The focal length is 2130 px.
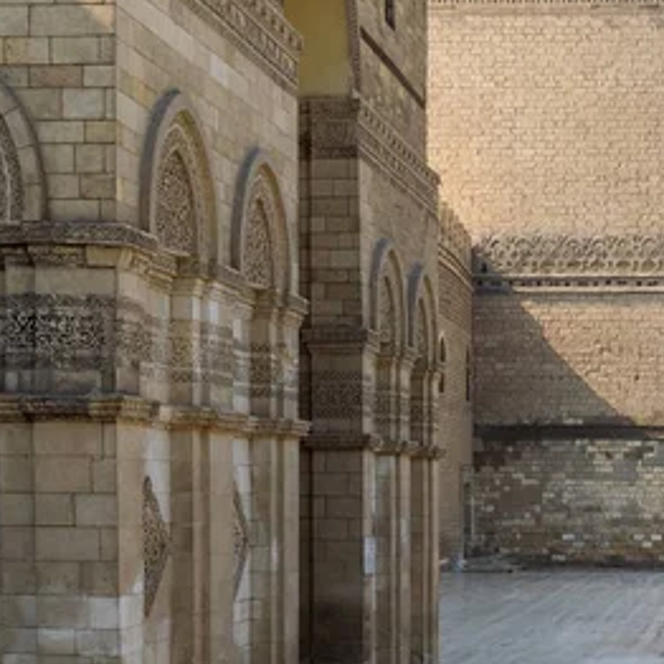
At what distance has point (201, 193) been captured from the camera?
43.5 ft

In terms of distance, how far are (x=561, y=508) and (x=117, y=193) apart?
33034 mm

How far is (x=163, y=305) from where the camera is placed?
12.6m

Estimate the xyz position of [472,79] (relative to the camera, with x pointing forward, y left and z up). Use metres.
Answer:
(46.05, -3.04, 5.46)

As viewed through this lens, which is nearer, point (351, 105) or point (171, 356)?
point (171, 356)

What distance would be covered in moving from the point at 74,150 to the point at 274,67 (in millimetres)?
4103

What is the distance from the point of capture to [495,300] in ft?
147

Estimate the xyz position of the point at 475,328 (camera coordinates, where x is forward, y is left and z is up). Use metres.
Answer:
(44.40, -2.99, 0.08)

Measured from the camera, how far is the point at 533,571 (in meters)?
42.5

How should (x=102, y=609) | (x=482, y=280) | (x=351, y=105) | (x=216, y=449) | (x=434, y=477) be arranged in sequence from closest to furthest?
(x=102, y=609)
(x=216, y=449)
(x=351, y=105)
(x=434, y=477)
(x=482, y=280)

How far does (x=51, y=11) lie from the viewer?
11329mm

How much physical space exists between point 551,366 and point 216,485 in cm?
3140

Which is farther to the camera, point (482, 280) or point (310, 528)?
point (482, 280)

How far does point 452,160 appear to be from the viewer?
45.9m

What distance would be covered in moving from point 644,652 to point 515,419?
20078 mm

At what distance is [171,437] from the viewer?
1281cm

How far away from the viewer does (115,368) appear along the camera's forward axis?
37.4ft

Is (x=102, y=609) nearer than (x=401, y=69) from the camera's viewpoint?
Yes

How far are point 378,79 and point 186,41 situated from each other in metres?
6.78

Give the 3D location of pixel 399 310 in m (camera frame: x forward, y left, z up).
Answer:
(19.64, -0.62, 0.20)

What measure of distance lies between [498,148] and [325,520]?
28.6 m

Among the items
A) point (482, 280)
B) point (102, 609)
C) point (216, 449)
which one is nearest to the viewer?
point (102, 609)

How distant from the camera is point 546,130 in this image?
4573 cm
